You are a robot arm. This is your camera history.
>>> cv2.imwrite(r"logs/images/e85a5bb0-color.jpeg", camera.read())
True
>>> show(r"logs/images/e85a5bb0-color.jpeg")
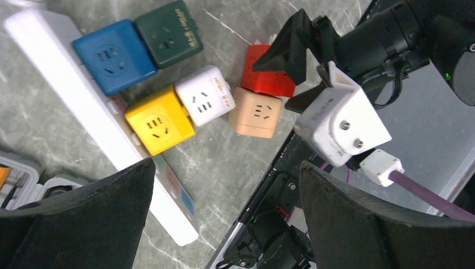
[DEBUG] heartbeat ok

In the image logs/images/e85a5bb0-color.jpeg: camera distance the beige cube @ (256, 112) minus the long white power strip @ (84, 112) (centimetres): 8.5
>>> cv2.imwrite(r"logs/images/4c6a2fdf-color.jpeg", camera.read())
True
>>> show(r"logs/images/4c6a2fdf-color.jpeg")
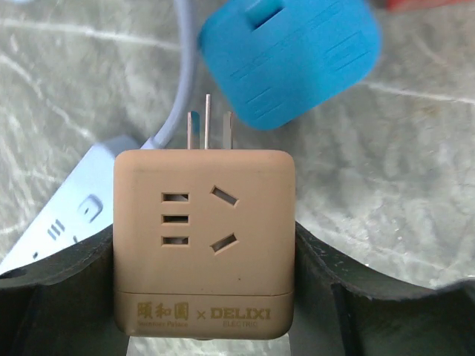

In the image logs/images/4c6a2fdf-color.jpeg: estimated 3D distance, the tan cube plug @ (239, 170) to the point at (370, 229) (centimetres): 10.1
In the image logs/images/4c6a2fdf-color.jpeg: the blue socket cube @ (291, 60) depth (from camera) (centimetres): 13.0
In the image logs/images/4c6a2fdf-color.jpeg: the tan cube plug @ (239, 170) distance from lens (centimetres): 9.4
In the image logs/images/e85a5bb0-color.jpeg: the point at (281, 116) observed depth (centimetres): 40.0
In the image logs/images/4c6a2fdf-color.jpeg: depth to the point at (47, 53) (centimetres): 18.2
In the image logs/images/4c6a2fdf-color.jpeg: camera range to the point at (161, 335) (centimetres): 9.4
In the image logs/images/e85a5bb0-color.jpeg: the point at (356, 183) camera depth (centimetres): 50.5
